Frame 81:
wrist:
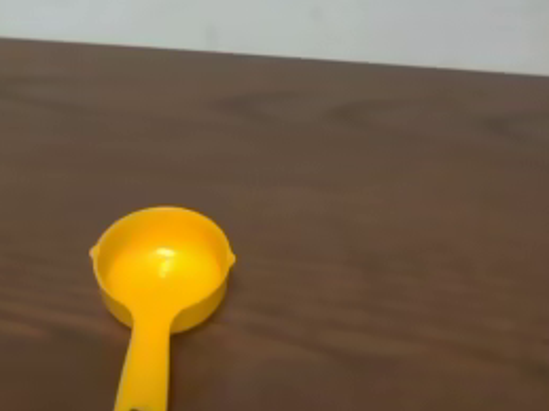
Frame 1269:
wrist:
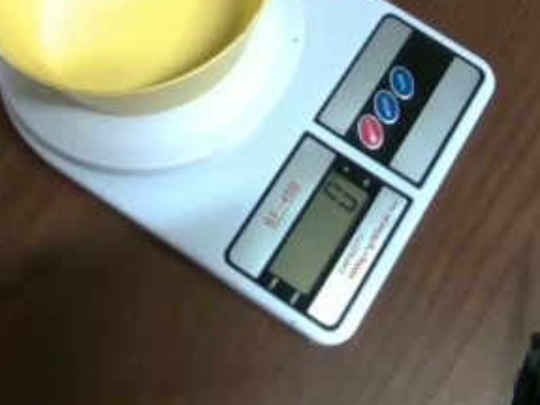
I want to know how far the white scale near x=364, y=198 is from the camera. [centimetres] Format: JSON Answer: {"value_cm": 26.5}
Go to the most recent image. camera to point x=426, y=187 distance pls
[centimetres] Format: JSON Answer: {"value_cm": 26.9}
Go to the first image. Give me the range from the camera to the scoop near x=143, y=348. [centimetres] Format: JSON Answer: {"value_cm": 29.5}
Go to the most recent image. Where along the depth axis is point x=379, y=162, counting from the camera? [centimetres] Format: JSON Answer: {"value_cm": 26.9}
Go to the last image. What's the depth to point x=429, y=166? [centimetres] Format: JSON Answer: {"value_cm": 27.1}
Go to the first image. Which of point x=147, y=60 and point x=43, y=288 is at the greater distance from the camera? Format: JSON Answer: {"value": "point x=147, y=60"}
